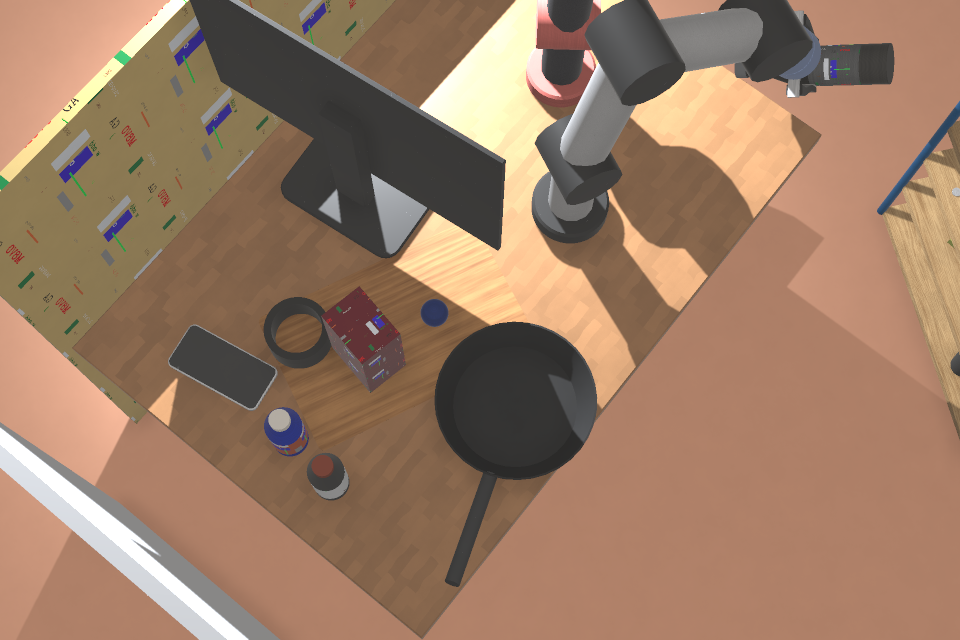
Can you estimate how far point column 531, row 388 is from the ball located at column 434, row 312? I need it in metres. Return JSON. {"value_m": 0.19}
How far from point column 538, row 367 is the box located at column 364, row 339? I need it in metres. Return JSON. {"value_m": 0.30}
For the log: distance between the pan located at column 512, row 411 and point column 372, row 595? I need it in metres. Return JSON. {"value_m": 0.34}
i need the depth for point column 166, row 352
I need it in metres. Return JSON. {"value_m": 2.05}
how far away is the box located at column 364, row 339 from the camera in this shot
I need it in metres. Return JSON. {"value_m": 1.89}
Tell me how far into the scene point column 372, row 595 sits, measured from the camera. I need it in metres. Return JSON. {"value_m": 1.95}
